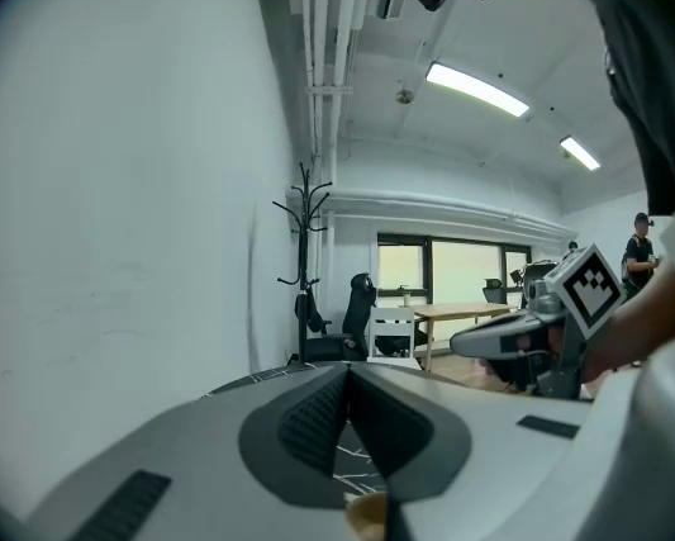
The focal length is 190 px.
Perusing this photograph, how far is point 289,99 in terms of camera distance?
166.0 cm

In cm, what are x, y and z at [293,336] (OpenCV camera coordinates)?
(-58.7, 87.0, 240.8)

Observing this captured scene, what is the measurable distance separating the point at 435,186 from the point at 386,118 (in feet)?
3.971

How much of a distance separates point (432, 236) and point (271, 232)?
2395mm

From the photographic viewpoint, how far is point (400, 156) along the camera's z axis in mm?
2491

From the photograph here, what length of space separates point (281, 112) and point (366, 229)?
1716 mm

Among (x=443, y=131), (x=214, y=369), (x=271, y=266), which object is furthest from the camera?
(x=443, y=131)

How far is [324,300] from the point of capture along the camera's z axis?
7.314 ft

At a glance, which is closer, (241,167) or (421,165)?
(241,167)

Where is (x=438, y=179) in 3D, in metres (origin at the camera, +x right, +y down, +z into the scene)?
(1.511, -1.374, 2.488)

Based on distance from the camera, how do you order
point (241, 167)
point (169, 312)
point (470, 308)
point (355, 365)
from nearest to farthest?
point (355, 365)
point (169, 312)
point (241, 167)
point (470, 308)

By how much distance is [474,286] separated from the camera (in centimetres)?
282.7

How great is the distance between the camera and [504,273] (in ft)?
9.331

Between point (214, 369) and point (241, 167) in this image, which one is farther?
point (241, 167)

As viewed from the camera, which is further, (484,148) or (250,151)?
(484,148)

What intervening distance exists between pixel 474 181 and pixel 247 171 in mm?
3269

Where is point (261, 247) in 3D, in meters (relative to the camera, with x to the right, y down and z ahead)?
(-0.549, -0.165, 1.322)

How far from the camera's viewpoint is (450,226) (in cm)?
272.3

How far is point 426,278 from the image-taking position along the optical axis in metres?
2.792

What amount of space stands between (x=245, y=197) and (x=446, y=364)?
110.71 inches

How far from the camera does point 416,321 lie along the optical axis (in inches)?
72.80

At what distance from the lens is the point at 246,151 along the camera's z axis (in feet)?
3.070

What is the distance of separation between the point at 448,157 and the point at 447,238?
1342 mm
